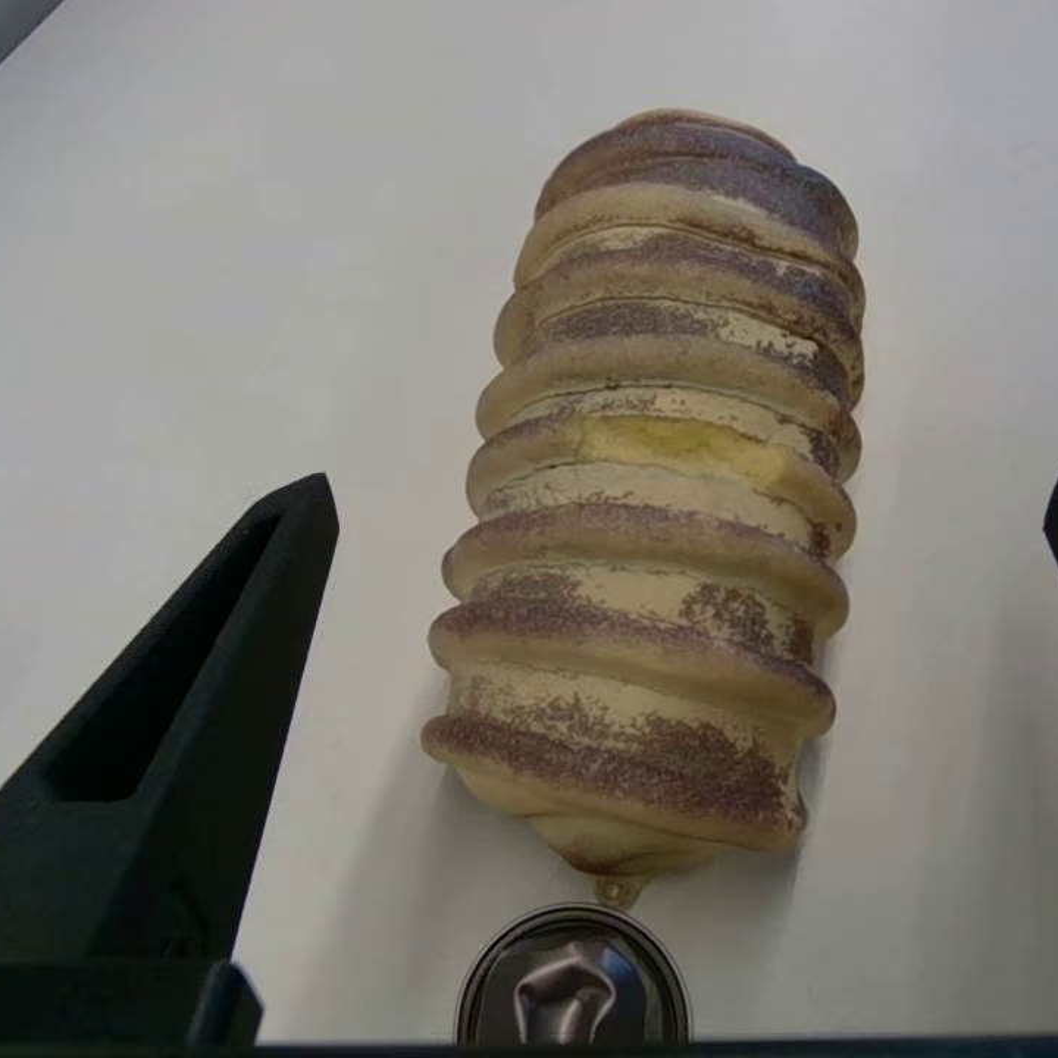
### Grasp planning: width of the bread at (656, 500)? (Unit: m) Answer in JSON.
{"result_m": 0.067}

